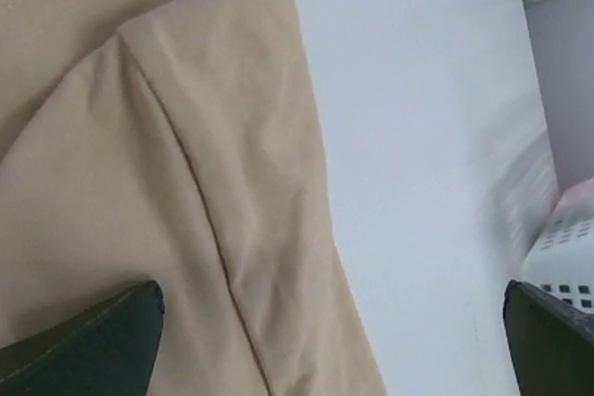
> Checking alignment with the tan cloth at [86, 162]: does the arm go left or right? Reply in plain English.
Relative to the gripper, the tan cloth at [86, 162] is on the left.
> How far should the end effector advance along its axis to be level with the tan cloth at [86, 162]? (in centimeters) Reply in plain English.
The tan cloth at [86, 162] lies ahead of the gripper tips, along the gripper axis, by 2.3 centimeters.
